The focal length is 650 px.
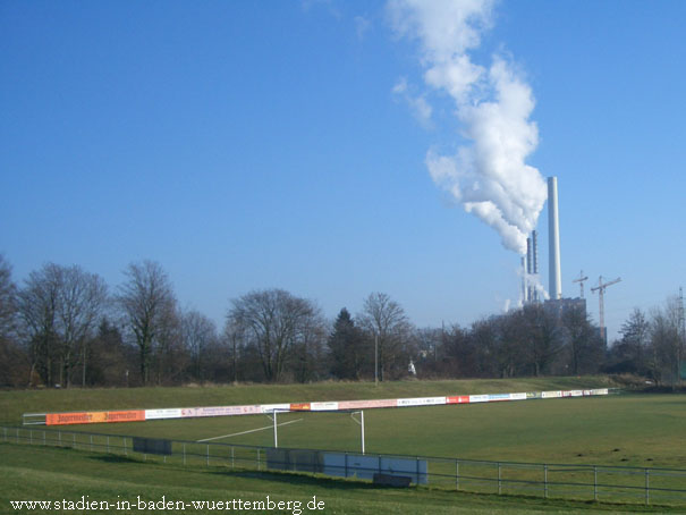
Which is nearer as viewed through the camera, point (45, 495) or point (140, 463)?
point (45, 495)

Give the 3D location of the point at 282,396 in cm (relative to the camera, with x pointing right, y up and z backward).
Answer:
(-702, -1623, -7588)

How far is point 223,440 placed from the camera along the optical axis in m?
42.3

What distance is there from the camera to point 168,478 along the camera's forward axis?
27.2 meters

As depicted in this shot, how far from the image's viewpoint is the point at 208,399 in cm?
7088

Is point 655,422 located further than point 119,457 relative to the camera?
Yes

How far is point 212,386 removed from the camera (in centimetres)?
7950

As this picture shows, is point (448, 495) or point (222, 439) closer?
point (448, 495)

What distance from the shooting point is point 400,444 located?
40156 millimetres

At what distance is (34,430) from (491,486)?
95.4 ft

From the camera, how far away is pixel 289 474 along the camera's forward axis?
2853 centimetres

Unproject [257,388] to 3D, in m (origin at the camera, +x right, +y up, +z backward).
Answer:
(-10.28, -15.83, -78.50)

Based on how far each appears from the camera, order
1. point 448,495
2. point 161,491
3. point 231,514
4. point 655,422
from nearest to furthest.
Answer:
point 231,514 → point 161,491 → point 448,495 → point 655,422

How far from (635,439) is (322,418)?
20.7 m

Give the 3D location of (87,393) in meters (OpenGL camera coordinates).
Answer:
(-25.95, -13.78, -66.06)

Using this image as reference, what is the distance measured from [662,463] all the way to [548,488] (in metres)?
9.58

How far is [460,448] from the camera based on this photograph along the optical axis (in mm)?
37844

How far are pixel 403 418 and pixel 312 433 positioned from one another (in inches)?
678

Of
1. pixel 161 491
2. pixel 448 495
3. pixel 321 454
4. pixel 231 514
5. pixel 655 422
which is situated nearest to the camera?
pixel 231 514

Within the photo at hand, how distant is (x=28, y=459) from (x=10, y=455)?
2565 millimetres

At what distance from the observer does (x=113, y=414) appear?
56219 millimetres

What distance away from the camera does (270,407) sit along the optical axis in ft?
211

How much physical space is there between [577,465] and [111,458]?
23.0 meters
